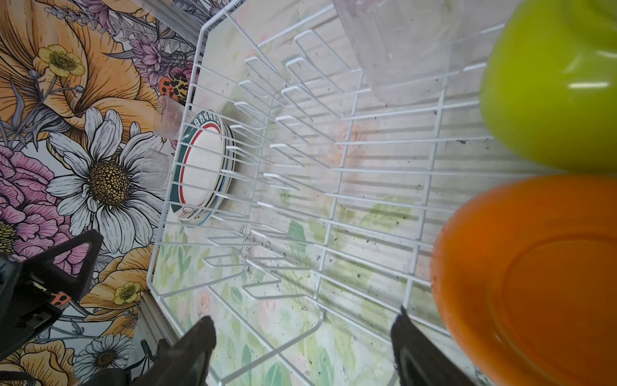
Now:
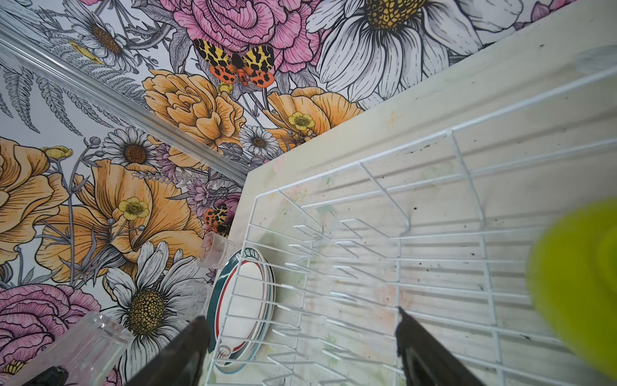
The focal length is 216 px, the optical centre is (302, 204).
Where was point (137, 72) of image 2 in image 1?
out of view
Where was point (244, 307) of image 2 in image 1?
[206, 172]
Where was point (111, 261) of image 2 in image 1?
[51, 125]
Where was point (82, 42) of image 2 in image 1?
out of view
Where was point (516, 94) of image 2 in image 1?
out of view
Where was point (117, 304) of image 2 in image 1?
[72, 173]
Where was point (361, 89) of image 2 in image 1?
out of view
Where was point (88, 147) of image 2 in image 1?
out of view
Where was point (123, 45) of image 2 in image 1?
out of view
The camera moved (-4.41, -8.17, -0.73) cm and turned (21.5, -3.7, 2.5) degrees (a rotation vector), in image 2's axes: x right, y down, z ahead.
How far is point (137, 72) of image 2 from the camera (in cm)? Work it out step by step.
Same point in image 1: out of view, so can't triangulate
Depth by eye ≈ 49.7 cm
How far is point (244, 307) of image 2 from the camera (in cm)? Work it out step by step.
Same point in image 1: (206, 172)
Lens distortion: small, but non-square pixels can throw off triangulation
Depth by eye ≈ 43.5 cm
